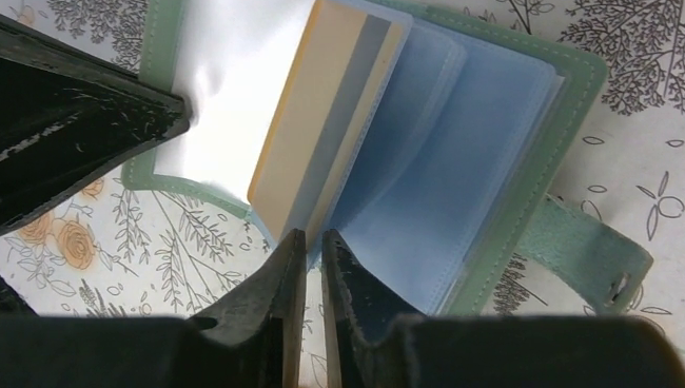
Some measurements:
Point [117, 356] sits 3.2 cm from the camera.
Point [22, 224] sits 14.1 cm from the camera.
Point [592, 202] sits 15.1 cm from the camera.
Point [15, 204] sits 14.1 cm from the camera.
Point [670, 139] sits 14.1 cm from the camera.
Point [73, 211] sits 23.8 cm from the camera.
